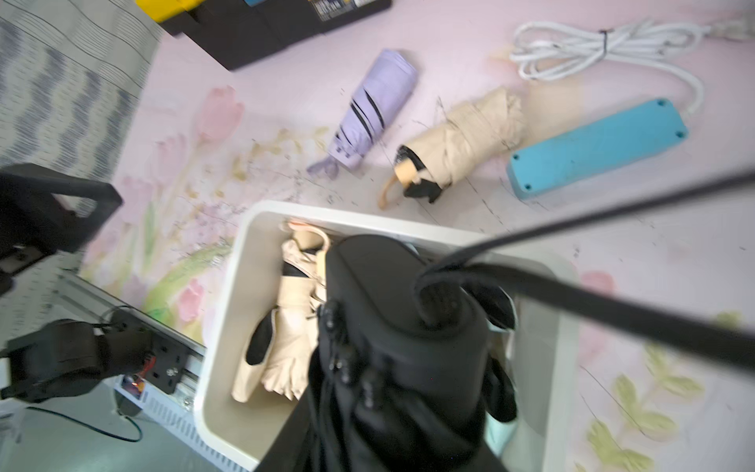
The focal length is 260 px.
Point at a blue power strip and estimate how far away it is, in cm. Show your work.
Pixel: (643, 130)
Opposite edges: (587, 124), (604, 171)
Size in the image = √((604 − 587)² + (171 − 124)²) = 50 px
Actual size ≈ 5.1 cm
Depth = focal length × actual size ÷ size in the image = 260 × 5.1 ÷ 50 = 26.5 cm
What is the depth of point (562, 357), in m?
0.169
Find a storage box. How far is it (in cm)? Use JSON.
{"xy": [240, 428], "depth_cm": 24.6}
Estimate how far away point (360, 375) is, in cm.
6.9
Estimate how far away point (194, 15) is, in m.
0.394
